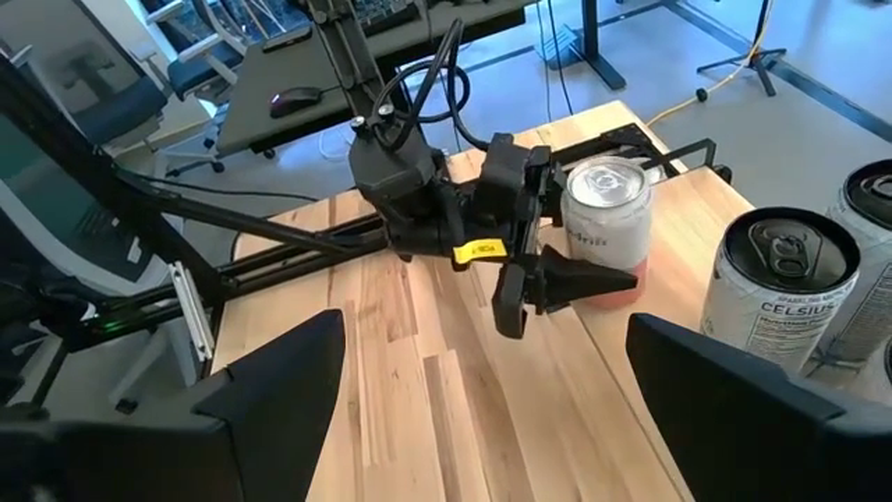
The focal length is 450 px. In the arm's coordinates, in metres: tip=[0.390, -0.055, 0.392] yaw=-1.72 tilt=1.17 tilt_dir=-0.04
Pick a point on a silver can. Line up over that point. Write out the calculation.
Silver can: at (609, 215)
Going straight down, the gripper lands: below the picture
Offset right in the picture ≈ 0.064 m
Offset up in the picture ≈ 0.177 m
Picture right, in the arm's axes = (cos(yaw), sin(yaw)) = (cos(-1.72), sin(-1.72)) = (-0.149, -0.989)
Picture up, in the arm's axes = (-sin(yaw), cos(yaw)) = (0.989, -0.149)
Move = offset right × picture right + offset up × picture up = 0.064 × (-0.149, -0.989) + 0.177 × (0.989, -0.149) = (0.166, -0.090) m
Goal = tip + move = (0.390, -0.055) + (0.166, -0.090) = (0.556, -0.145) m
Distance to move = √(0.166² + (-0.090)²) = 0.189 m
Lined up already (within 0.02 m)? 0.189 ≥ 0.02, so no
